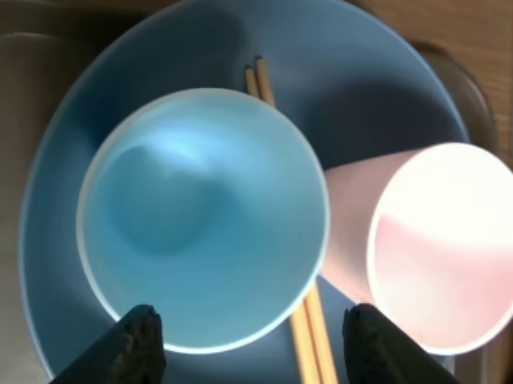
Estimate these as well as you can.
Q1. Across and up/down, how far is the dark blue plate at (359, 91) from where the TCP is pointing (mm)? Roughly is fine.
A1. Go 55 mm right and 2 mm up.

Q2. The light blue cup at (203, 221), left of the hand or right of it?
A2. For the light blue cup at (203, 221), it's left.

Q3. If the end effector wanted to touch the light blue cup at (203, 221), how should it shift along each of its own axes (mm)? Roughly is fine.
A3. Move the gripper 21 mm left, 48 mm down and 114 mm forward.

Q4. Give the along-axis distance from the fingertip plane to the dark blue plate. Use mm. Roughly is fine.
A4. The dark blue plate: 154 mm.

